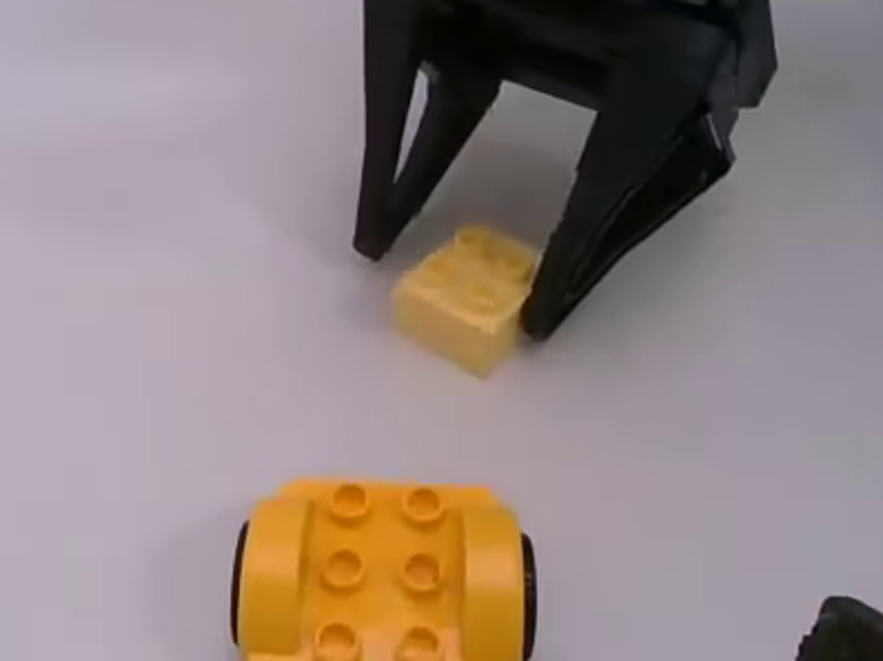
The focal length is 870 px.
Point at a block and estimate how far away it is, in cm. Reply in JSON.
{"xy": [460, 302], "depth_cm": 24.1}
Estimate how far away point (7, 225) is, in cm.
29.5
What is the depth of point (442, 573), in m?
0.176
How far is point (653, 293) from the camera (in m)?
0.268
